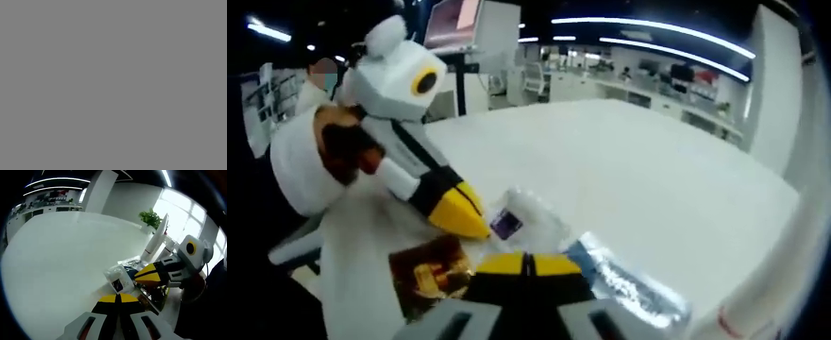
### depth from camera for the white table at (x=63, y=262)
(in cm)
13.2

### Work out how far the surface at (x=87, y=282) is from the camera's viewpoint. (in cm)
12.4

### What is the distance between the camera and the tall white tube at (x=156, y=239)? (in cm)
22.3

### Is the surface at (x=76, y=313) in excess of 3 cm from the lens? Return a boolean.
true

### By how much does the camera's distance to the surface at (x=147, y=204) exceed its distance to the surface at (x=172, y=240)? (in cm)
175.3

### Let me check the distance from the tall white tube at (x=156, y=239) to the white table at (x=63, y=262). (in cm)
27.4

